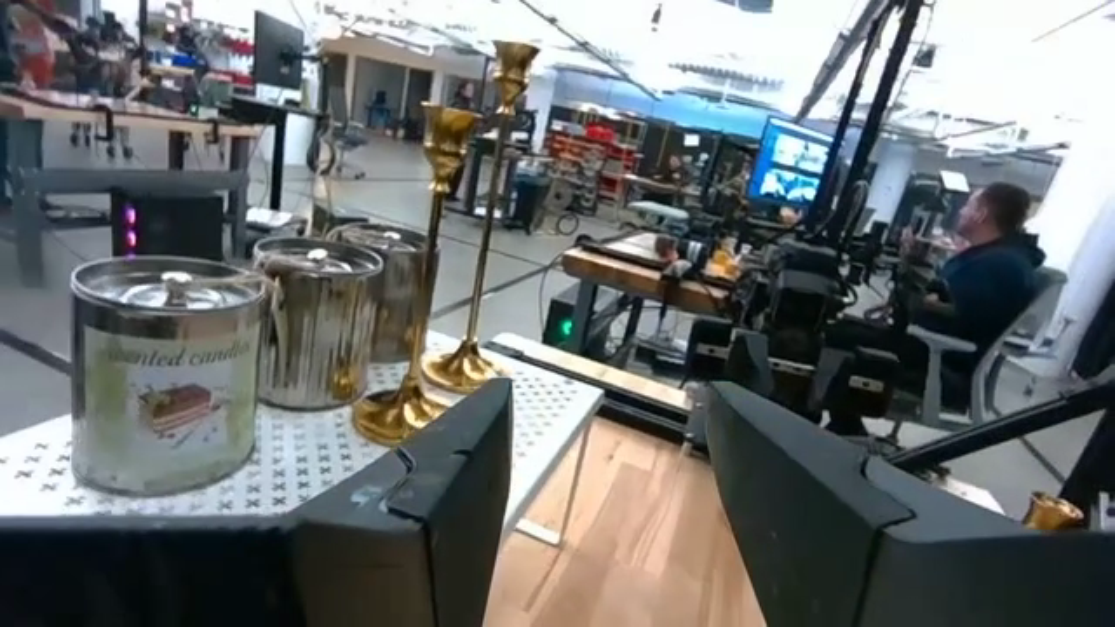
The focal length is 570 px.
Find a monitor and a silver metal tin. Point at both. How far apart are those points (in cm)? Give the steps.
Monitor: at (791, 157), depth ≈ 274.0 cm
Silver metal tin: at (168, 310), depth ≈ 23.7 cm
Gap in the image plane ≈ 150.8 cm
Depth gap = 274.0 - 23.7 = 250.3 cm
Distance = sqrt(gap in the image plane^2 + depth gap^2) = sqrt(150.8^2 + 250.3^2) = 292.2 cm
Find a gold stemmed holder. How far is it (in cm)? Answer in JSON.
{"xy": [459, 371], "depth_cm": 42.2}
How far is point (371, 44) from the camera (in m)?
4.376
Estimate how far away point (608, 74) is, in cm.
463.7
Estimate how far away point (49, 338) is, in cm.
220.5
